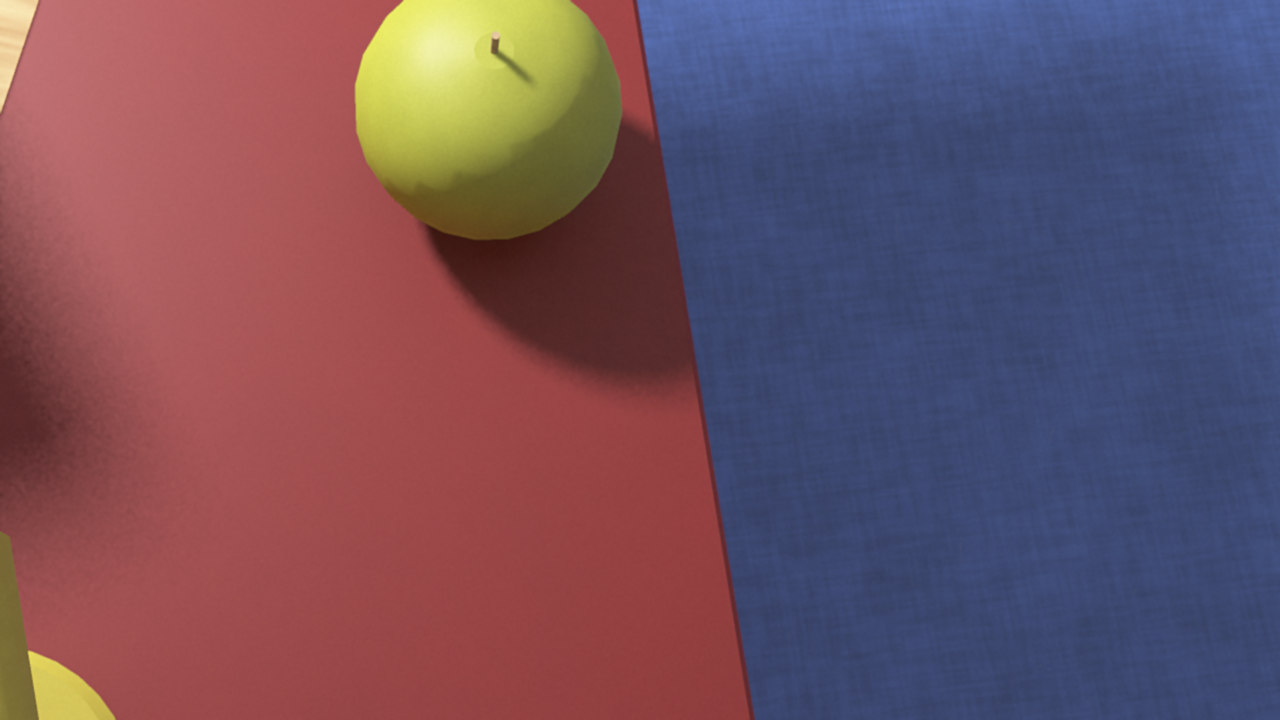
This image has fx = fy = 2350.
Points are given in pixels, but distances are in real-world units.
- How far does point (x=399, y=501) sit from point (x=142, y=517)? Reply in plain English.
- The distance of point (x=142, y=517) from point (x=399, y=501) is about 7.9 cm.
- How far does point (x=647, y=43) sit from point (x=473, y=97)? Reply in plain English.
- The distance of point (x=473, y=97) from point (x=647, y=43) is about 95.9 cm.
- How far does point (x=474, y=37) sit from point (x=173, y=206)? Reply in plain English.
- The distance of point (x=173, y=206) from point (x=474, y=37) is about 12.4 cm.
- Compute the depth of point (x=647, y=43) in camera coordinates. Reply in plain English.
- The distance between the lens and point (x=647, y=43) is 164.6 cm.
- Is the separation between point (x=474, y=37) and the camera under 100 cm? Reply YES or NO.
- YES
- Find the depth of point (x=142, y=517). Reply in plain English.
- Looking through the camera, point (x=142, y=517) is about 72.3 cm away.
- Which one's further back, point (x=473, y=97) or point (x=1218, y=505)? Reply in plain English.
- When point (x=473, y=97) and point (x=1218, y=505) are compared by camera distance, the farther is point (x=1218, y=505).
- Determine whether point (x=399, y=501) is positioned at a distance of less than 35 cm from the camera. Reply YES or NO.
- NO
